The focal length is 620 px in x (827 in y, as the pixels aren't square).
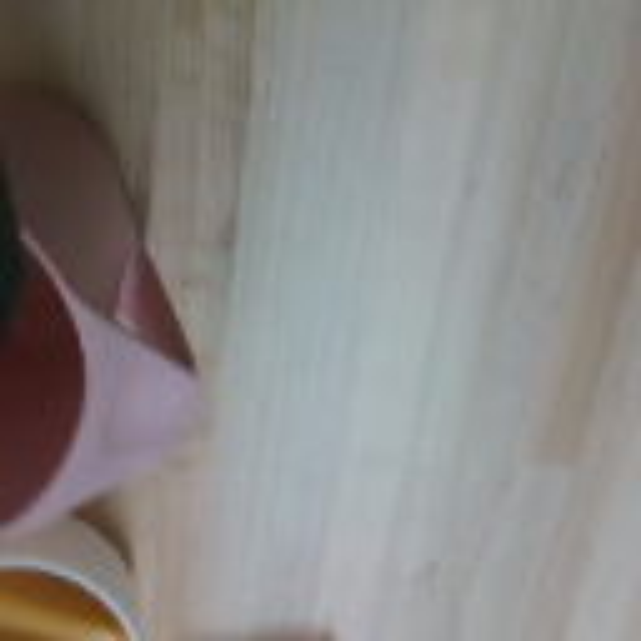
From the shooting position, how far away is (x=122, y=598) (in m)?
0.292

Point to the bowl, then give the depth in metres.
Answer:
(57, 598), 0.288 metres

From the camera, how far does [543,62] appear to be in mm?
270

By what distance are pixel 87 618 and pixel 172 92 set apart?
18.3 centimetres

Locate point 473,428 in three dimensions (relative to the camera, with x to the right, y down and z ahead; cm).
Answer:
(8.0, 4.3, 32.6)

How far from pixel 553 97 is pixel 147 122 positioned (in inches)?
6.90

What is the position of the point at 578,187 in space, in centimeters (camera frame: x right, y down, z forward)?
(12.0, -4.6, 29.1)

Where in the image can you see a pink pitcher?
(77,353)

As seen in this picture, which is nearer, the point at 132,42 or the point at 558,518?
the point at 132,42

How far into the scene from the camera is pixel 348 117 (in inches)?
10.43

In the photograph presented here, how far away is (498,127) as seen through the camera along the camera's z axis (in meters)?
0.276

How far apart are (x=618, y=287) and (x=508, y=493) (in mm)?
100

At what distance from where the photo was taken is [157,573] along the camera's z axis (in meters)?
0.325

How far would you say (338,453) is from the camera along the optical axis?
0.319m

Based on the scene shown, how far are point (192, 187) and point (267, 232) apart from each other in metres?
0.036

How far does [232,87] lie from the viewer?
0.834ft

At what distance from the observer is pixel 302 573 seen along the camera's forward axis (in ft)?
1.116

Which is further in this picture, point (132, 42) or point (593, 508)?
point (593, 508)
